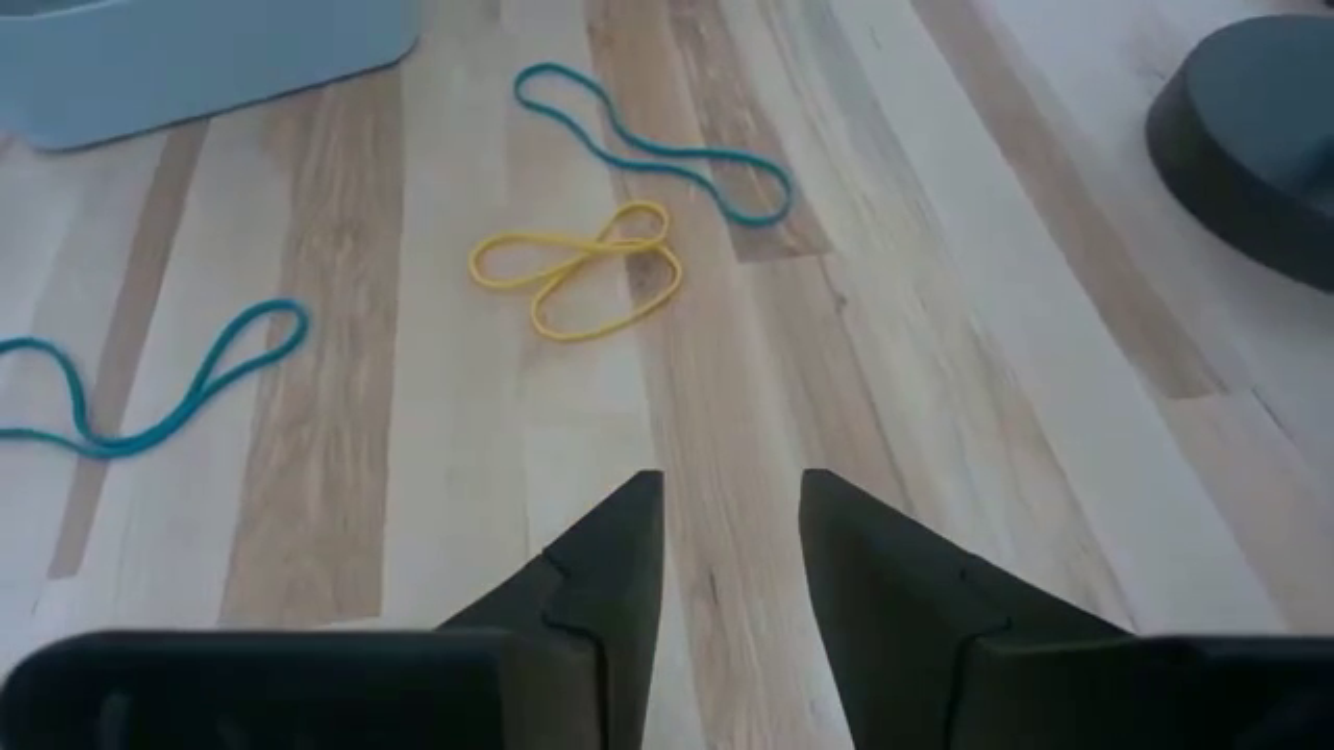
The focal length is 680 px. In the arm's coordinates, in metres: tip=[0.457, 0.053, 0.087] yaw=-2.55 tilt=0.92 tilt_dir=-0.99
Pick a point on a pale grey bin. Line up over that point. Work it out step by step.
Pale grey bin: at (117, 65)
Spot straight below the gripper: (701, 629)
Offset right in the image ~ -0.235 m
Offset up in the image ~ 0.208 m
Image right, in the arm's axes = (cos(yaw), sin(yaw)) = (cos(-2.55), sin(-2.55)) = (-0.830, -0.558)
Image up, in the arm's axes = (-sin(yaw), cos(yaw)) = (0.558, -0.830)
Move = offset right * image right + offset up * image up = -0.235 * (-0.830, -0.558) + 0.208 * (0.558, -0.830) = (0.311, -0.042) m
New position = tip + move = (0.457, 0.053) + (0.311, -0.042) = (0.768, 0.011) m
Distance to move = sqrt(0.311**2 + (-0.042)**2) = 0.314 m
Lined up to begin with (within 0.02 m)? 0.314 >= 0.02, so no
